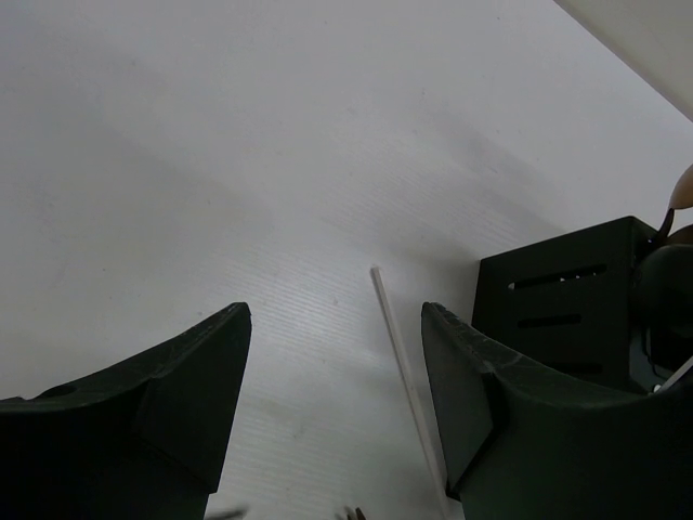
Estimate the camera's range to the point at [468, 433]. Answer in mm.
92mm.
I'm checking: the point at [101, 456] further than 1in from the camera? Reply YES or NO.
YES.
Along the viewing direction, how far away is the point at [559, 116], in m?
0.456m.
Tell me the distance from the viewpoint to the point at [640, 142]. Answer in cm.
52.4cm.
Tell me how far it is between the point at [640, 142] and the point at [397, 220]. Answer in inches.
15.6in.
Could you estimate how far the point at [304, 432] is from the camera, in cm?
26.7cm.
